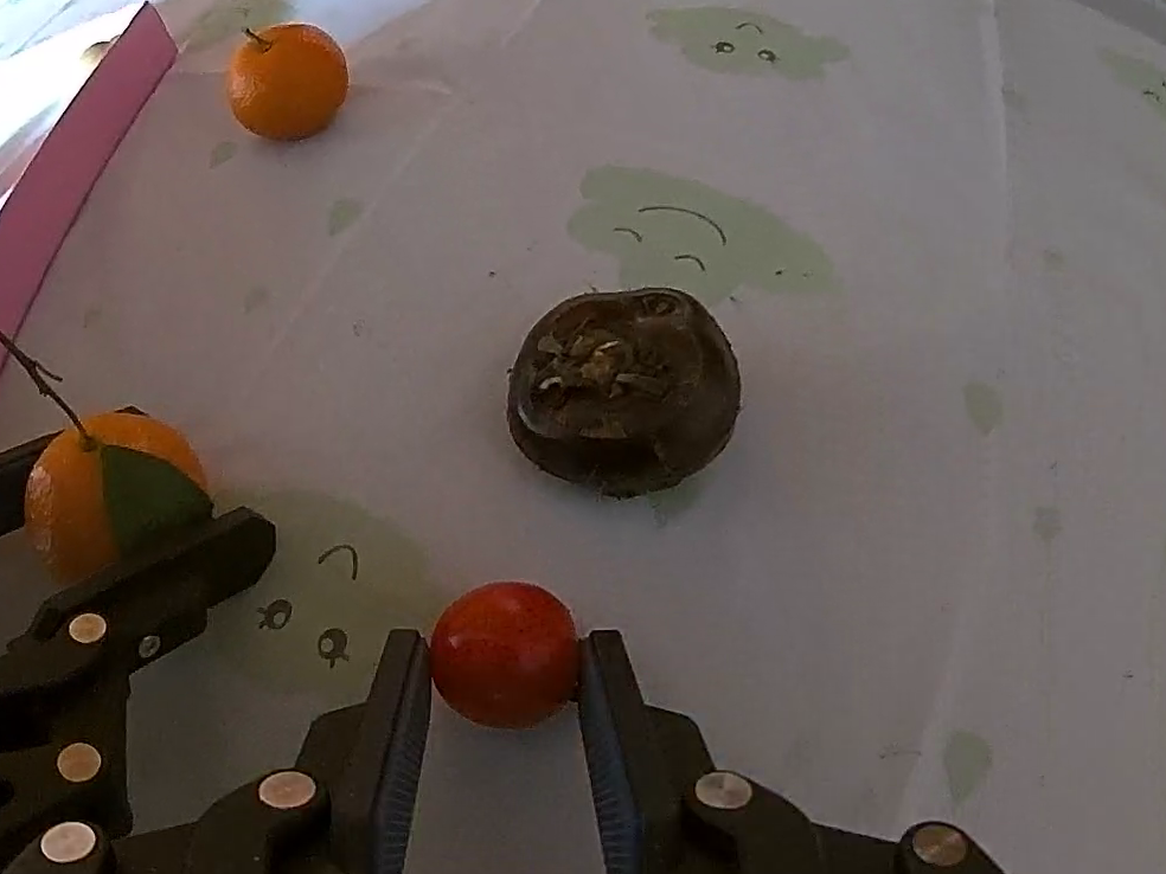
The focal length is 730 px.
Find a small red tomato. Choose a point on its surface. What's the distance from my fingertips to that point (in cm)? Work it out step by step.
Where the fingertips would meet: at (508, 658), depth ≈ 12.9 cm
Small red tomato: at (505, 651), depth ≈ 11.5 cm
Ahead = object depth - fingertip depth = 11.5 - 12.9 = -1.4 cm
Right of the fingertips ≈ -0.1 cm
Down from the fingertips ≈ -0.5 cm
Distance = sqrt(ahead^2 + right^2 + down^2) = sqrt((-1.4)^2 + (-0.1)^2 + (-0.5)^2) = 1.5 cm
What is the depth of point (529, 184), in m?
0.189
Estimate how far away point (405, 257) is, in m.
0.183
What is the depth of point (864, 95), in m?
0.188
